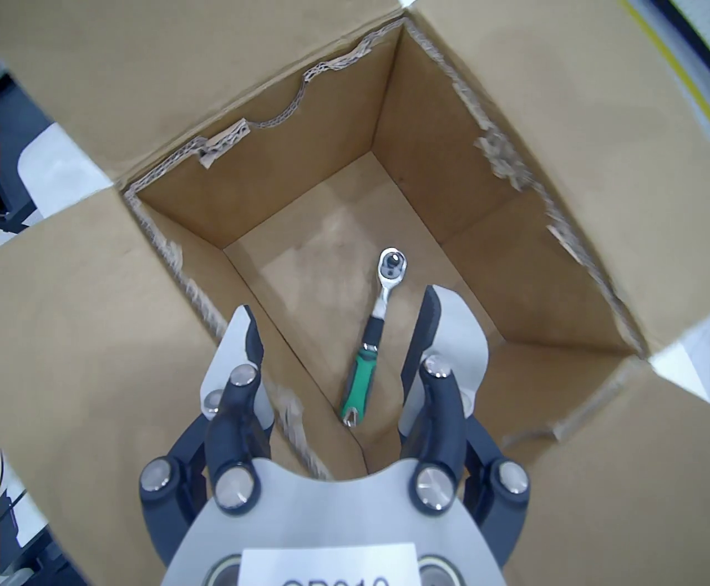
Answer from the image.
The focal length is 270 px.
> Which sits further from the lens, the ratchet wrench near (373, 333) or the surface at (457, 60)?
ratchet wrench near (373, 333)
> What's the camera's distance to the surface at (117, 570), in inches?
4.9
> The surface at (635, 370) nearer to the lens than the surface at (73, 304)? Write 1 for yes and 0 for no.
0
> Which of these two is further from the camera: the surface at (472, 54), the surface at (167, 468)?
surface at (472, 54)
